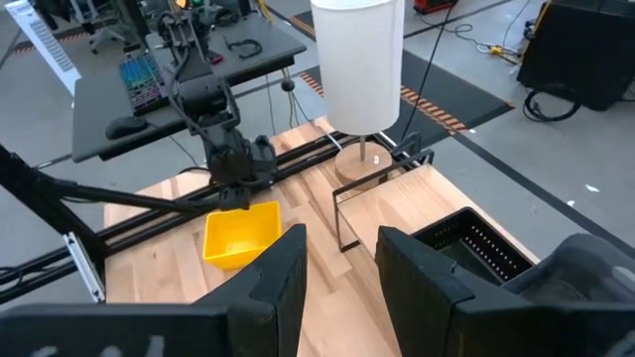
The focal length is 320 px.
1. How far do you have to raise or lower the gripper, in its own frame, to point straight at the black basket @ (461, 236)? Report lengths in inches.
7.5 inches down
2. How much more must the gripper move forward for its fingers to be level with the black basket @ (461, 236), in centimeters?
32.3 centimeters
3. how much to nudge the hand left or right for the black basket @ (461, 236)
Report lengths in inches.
8.1 inches to the right
